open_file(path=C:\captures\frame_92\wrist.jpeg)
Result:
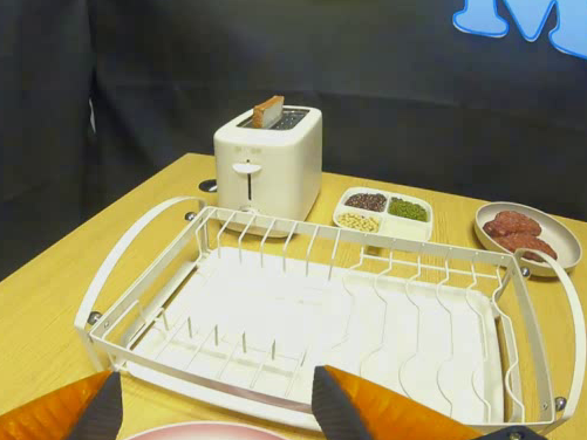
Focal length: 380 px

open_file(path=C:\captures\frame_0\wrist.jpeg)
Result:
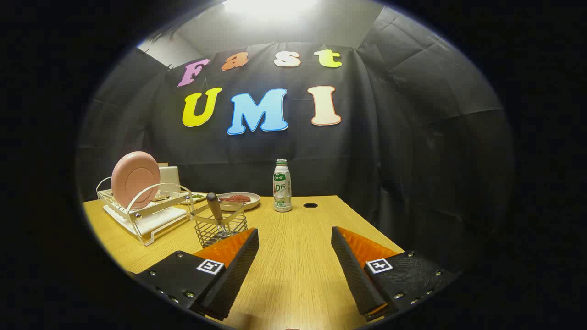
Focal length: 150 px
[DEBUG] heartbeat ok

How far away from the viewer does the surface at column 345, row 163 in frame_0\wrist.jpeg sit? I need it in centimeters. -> 75.1
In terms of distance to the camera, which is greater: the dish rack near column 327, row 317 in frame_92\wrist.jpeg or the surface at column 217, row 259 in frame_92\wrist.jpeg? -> surface at column 217, row 259 in frame_92\wrist.jpeg
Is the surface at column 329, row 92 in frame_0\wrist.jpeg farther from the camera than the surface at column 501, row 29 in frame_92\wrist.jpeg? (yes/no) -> Yes.
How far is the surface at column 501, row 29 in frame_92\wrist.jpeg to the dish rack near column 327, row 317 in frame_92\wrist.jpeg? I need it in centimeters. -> 70.7
